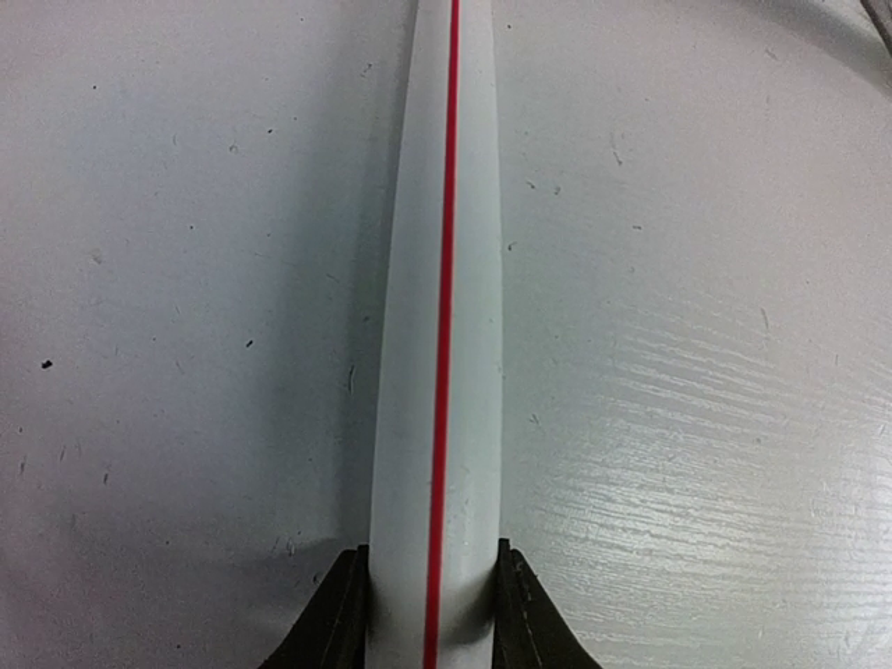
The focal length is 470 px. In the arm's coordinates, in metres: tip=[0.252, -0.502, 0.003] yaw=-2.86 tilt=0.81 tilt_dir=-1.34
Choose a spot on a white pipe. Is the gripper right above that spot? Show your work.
White pipe: at (404, 442)
Going straight down, the gripper lands at: (434, 563)
Error right in the picture ≈ -0.007 m
Error up in the picture ≈ 0.027 m
Picture right, in the arm's axes = (cos(yaw), sin(yaw)) = (cos(-2.86), sin(-2.86)) = (-0.961, -0.278)
Picture up, in the arm's axes = (-sin(yaw), cos(yaw)) = (0.278, -0.961)
Move = error right × picture right + error up × picture up = -0.007 × (-0.961, -0.278) + 0.027 × (0.278, -0.961) = (0.014, -0.024) m
Target = tip + move = (0.252, -0.502) + (0.014, -0.024) = (0.266, -0.526) m
Length of the move = √(0.014² + (-0.024)²) = 0.028 m
Lined up (within 0.02 m)? 0.028 ≥ 0.02, so no
